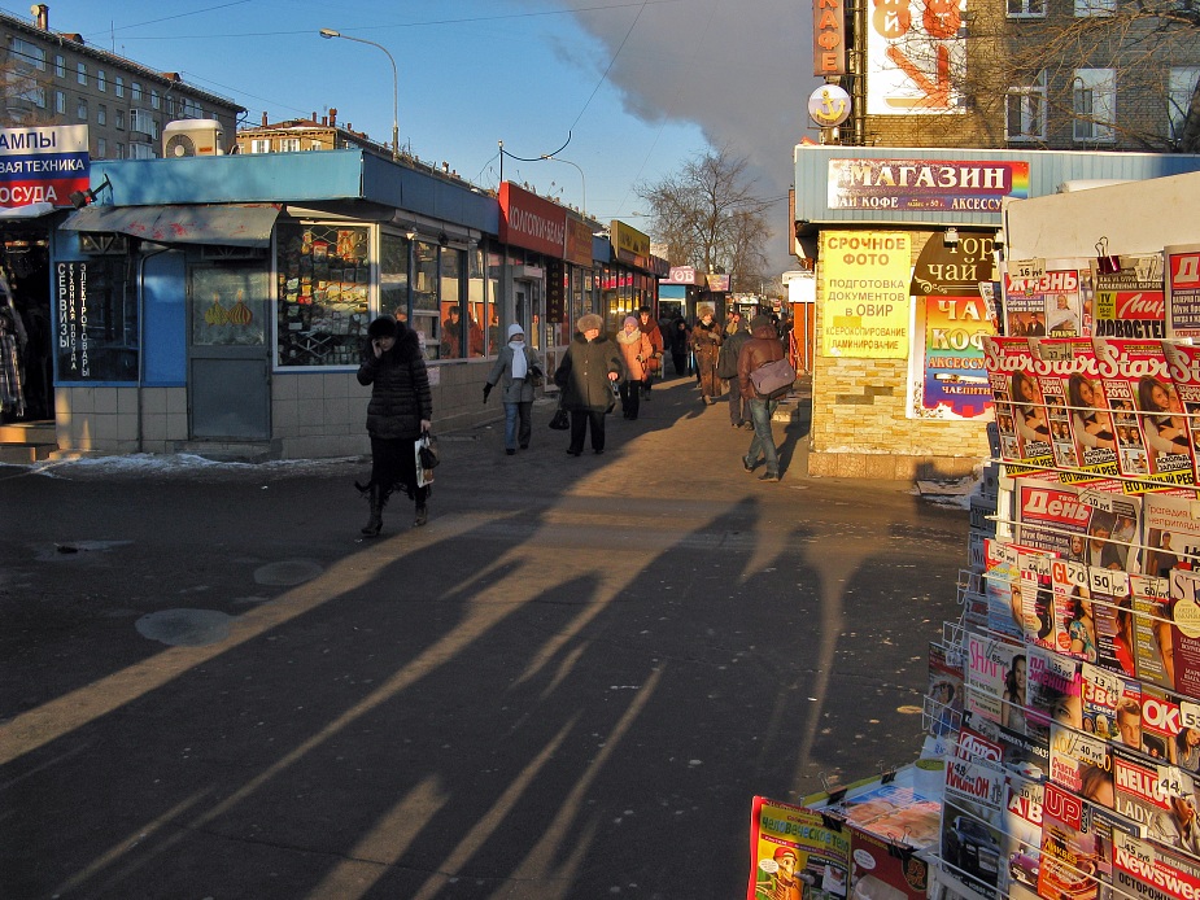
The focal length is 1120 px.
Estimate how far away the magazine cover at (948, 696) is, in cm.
343.0
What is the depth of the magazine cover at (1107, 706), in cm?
264.6
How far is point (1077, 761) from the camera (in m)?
2.69
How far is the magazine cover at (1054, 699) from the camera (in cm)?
278.7
